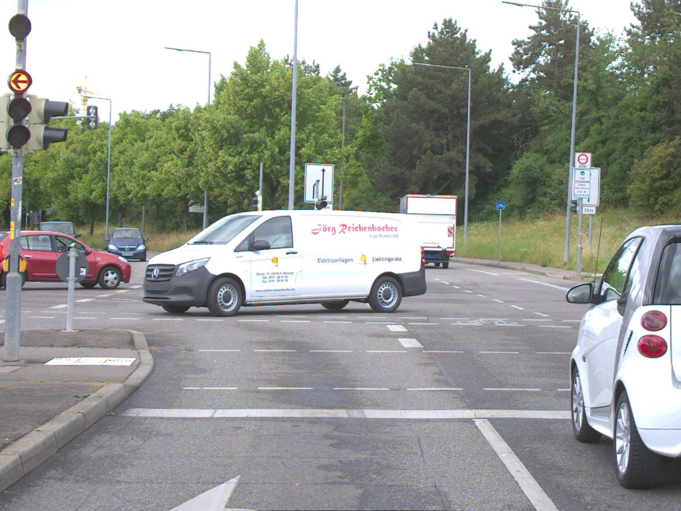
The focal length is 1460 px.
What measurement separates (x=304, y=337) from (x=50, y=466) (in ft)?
36.4

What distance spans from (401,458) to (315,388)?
173 inches

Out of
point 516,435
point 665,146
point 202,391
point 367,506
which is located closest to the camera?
point 367,506

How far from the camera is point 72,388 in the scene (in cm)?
1227

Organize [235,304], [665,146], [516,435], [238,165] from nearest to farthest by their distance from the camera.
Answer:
1. [516,435]
2. [235,304]
3. [238,165]
4. [665,146]

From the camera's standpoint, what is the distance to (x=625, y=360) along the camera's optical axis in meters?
8.81

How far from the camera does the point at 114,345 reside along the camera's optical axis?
17866mm

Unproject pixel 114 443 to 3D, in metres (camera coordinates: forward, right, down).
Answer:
(10.24, -1.59, 1.31)

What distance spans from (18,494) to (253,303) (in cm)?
1703

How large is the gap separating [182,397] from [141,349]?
4533mm

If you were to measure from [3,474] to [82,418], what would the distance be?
238 cm

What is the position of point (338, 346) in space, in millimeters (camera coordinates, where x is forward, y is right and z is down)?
(18627, -32, 1158)

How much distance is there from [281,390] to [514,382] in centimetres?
251

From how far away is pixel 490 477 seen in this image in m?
8.95

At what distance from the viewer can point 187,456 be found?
32.0 ft

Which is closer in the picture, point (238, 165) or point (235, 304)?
point (235, 304)

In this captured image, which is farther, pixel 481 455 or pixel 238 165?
pixel 238 165

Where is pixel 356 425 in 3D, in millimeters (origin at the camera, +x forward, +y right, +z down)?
(11223, 119, 1295)

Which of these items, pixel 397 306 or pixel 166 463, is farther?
pixel 397 306

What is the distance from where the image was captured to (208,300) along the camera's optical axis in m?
25.0

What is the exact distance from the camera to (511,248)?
79.8m

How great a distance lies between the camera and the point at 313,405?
1254 cm

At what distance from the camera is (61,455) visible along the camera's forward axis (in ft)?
30.8
